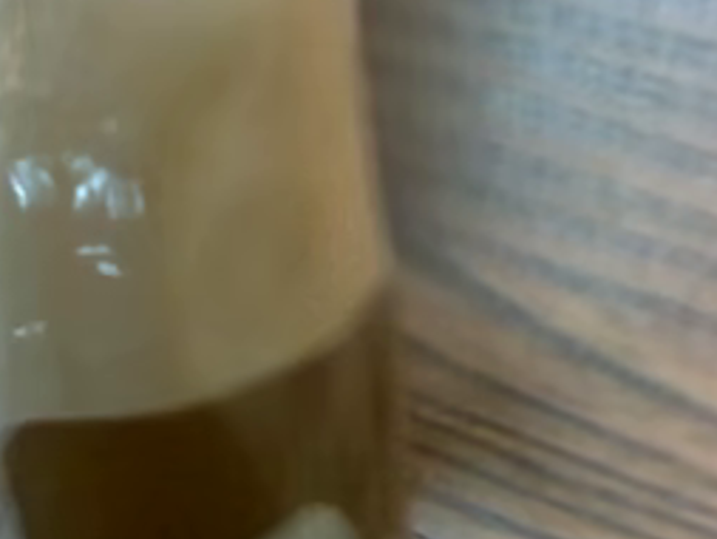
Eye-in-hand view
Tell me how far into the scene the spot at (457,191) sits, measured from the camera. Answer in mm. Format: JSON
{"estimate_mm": 137}
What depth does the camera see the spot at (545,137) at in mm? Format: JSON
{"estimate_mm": 135}
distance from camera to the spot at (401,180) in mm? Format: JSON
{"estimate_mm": 137}
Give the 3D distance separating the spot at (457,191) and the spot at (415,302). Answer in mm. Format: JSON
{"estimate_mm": 18}
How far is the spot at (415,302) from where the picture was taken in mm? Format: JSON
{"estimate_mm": 142}
